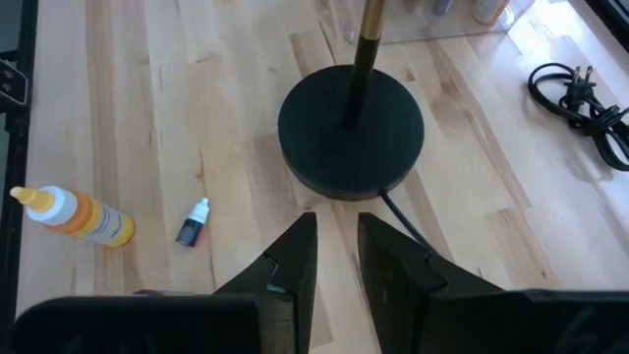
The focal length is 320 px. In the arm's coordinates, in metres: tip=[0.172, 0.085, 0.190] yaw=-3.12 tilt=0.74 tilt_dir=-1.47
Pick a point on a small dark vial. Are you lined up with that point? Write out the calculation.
Small dark vial: at (194, 223)
Spot straight below the gripper: (340, 275)
Gap right in the image ≈ -0.137 m
Gap up in the image ≈ 0.045 m
Image right, in the arm's axes = (cos(yaw), sin(yaw)) = (cos(-3.12), sin(-3.12)) = (-1.000, -0.022)
Image up, in the arm's axes = (-sin(yaw), cos(yaw)) = (0.022, -1.000)
Move = gap right * image right + gap up * image up = -0.137 * (-1.000, -0.022) + 0.045 * (0.022, -1.000) = (0.138, -0.042) m
Target = tip + move = (0.172, 0.085) + (0.138, -0.042) = (0.310, 0.043) m
Distance to move = sqrt(0.138^2 + (-0.042)^2) = 0.144 m
Lined up (within 0.02 m)? 0.144 >= 0.02, so no
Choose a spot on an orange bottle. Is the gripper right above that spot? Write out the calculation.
Orange bottle: at (80, 216)
Spot straight below the gripper: (340, 275)
Gap right in the image ≈ -0.201 m
Gap up in the image ≈ 0.037 m
Image right, in the arm's axes = (cos(yaw), sin(yaw)) = (cos(-3.12), sin(-3.12)) = (-1.000, -0.022)
Image up, in the arm's axes = (-sin(yaw), cos(yaw)) = (0.022, -1.000)
Move = gap right * image right + gap up * image up = -0.201 * (-1.000, -0.022) + 0.037 * (0.022, -1.000) = (0.202, -0.033) m
Target = tip + move = (0.172, 0.085) + (0.202, -0.033) = (0.374, 0.052) m
Distance to move = sqrt(0.202^2 + (-0.033)^2) = 0.205 m
Lined up (within 0.02 m)? 0.205 >= 0.02, so no
